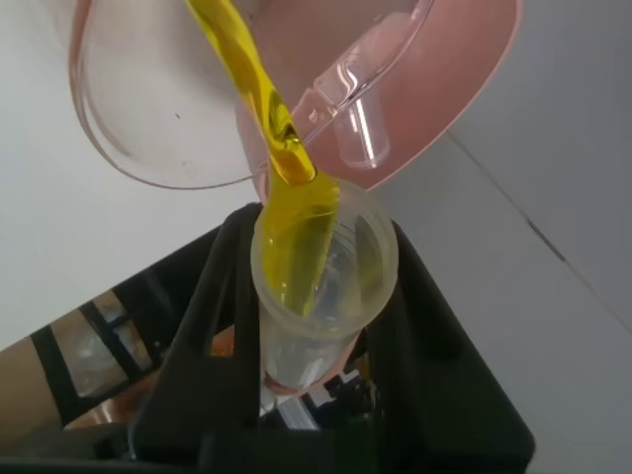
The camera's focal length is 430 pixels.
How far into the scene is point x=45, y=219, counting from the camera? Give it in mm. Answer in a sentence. The camera's distance to point x=45, y=219 comes out to 238 mm.
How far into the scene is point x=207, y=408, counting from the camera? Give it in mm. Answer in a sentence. The camera's distance to point x=207, y=408 comes out to 67 mm.
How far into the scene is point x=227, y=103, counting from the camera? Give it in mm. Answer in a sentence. The camera's distance to point x=227, y=103 comes out to 252 mm.
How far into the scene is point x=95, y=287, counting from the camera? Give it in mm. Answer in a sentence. The camera's distance to point x=95, y=287 comes out to 341 mm.
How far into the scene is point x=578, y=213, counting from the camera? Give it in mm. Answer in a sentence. The camera's distance to point x=578, y=213 comes out to 345 mm.
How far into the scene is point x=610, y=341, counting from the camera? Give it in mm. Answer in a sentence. The camera's distance to point x=610, y=341 comes out to 380 mm.
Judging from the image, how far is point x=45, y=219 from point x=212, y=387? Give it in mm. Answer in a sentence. Taking depth into account, point x=45, y=219 and point x=212, y=387 are 223 mm apart.
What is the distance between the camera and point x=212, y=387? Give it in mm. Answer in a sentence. Seen from the camera, point x=212, y=387 lies at a depth of 71 mm.
